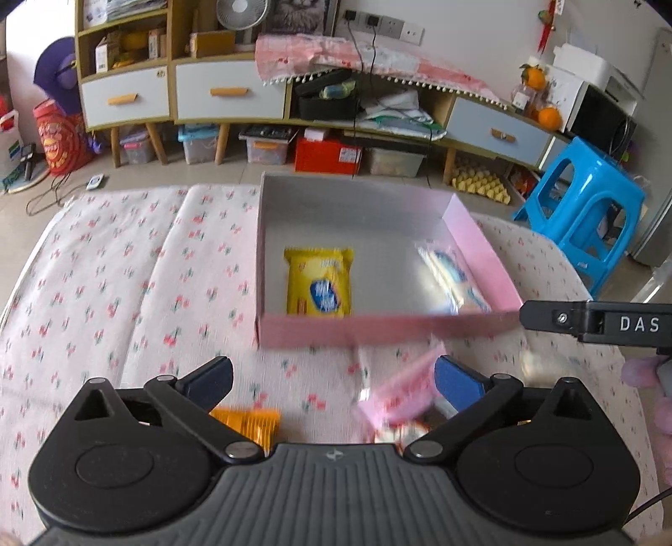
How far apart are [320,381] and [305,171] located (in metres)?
0.951

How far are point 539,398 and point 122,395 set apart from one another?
0.132m

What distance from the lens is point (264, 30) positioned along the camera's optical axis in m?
0.826

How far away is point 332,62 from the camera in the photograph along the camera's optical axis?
762 millimetres

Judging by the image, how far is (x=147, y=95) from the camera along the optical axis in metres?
0.750

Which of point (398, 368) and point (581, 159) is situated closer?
point (398, 368)

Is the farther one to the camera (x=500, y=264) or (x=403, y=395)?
(x=500, y=264)

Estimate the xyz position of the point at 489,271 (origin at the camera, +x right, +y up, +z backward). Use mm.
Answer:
(176, 17, -320)

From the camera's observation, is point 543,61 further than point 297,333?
Yes

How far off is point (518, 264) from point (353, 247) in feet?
0.794

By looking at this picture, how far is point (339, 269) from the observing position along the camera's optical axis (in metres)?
0.277

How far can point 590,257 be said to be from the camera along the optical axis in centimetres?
77.6

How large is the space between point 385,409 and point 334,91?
0.900 m

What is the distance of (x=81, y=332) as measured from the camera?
216mm

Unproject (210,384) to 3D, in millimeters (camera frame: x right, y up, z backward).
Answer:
(-48, -39, -112)

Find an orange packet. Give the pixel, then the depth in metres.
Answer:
[251,422], 0.191 metres

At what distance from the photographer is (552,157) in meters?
0.978

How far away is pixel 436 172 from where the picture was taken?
1178mm
